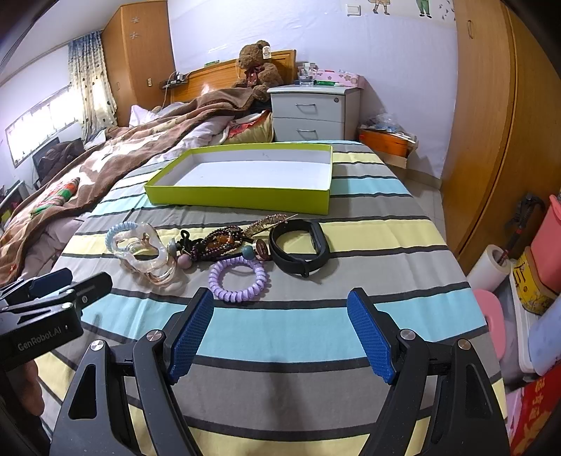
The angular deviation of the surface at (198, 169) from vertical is 87°.
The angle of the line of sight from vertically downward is 49°.
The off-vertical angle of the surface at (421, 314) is 90°.
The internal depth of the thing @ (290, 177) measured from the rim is 31 millimeters.
